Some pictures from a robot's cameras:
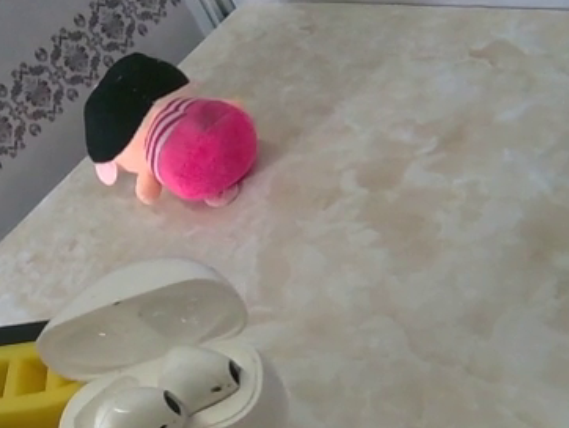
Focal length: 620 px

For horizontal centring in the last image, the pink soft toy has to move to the right.
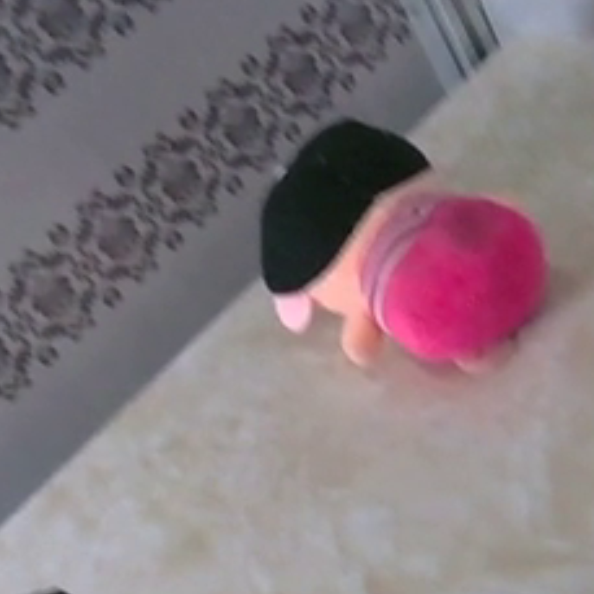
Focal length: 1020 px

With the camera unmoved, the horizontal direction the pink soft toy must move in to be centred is left.
